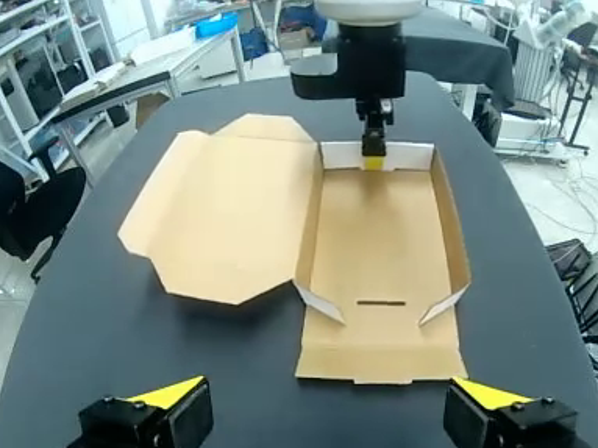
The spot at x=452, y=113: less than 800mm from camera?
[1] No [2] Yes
[2] Yes
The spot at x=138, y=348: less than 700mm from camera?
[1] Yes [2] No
[1] Yes
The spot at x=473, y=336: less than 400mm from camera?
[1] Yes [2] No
[1] Yes
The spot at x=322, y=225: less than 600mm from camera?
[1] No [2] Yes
[2] Yes
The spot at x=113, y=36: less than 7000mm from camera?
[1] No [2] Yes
[2] Yes
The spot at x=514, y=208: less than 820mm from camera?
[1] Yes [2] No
[1] Yes
